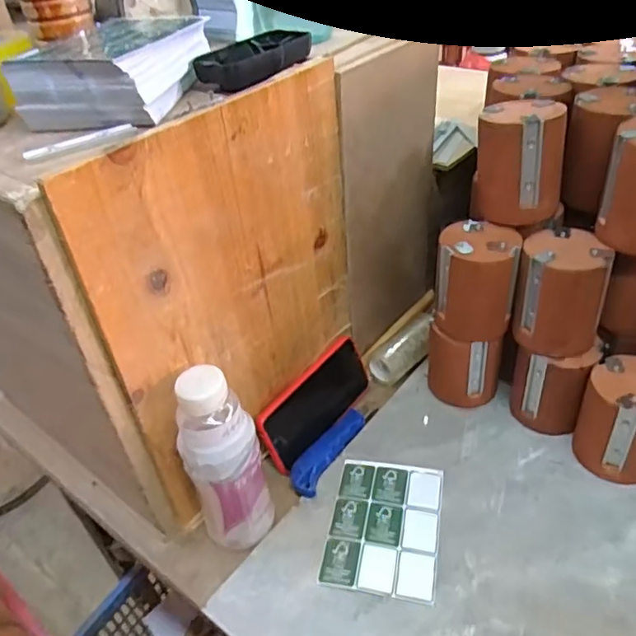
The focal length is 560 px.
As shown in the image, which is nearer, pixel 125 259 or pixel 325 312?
pixel 125 259

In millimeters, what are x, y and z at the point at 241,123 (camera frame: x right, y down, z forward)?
(-59, -151, 437)

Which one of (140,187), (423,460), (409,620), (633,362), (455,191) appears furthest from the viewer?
(455,191)

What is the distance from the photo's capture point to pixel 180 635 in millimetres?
1054

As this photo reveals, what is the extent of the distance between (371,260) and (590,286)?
24.8cm

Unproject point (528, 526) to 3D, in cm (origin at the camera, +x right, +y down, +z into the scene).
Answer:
(19.5, 19.4, 52.3)

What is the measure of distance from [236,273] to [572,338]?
320mm

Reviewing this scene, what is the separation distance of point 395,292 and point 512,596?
1.254 feet

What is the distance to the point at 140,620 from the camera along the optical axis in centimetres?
101.8

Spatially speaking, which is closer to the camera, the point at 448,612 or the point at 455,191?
the point at 448,612

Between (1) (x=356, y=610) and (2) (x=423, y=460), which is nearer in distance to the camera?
(1) (x=356, y=610)

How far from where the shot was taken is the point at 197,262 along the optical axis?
1.475ft

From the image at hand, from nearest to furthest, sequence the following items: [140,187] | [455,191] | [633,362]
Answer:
[140,187]
[633,362]
[455,191]

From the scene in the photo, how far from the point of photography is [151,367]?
17.75 inches

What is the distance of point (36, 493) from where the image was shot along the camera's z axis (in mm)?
1422

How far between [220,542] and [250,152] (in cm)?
36.1

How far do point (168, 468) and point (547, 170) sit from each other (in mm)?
448

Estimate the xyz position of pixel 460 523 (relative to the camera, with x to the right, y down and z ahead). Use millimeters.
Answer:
(135, 194, 532)

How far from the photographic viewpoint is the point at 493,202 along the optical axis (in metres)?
0.563

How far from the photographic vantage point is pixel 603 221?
0.520 m

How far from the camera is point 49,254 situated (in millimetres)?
362

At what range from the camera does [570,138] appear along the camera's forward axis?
1.815ft

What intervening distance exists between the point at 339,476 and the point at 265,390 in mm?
119
